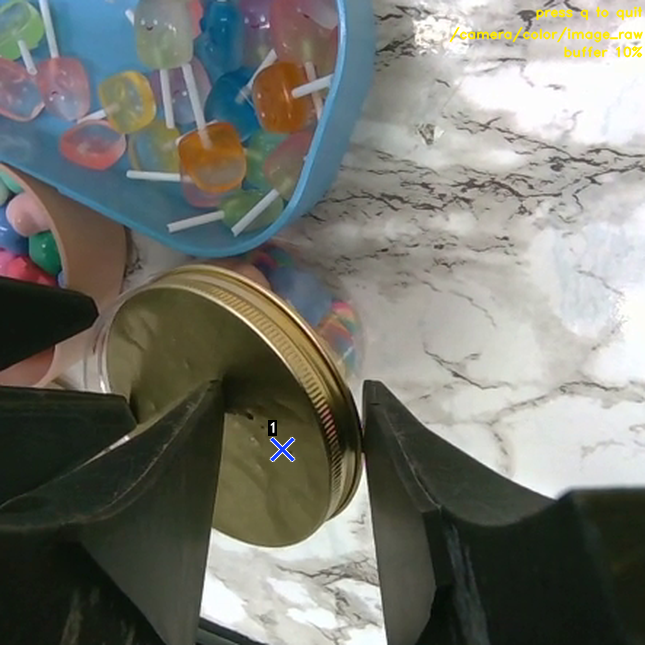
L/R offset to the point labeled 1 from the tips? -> left by 0.2 centimetres
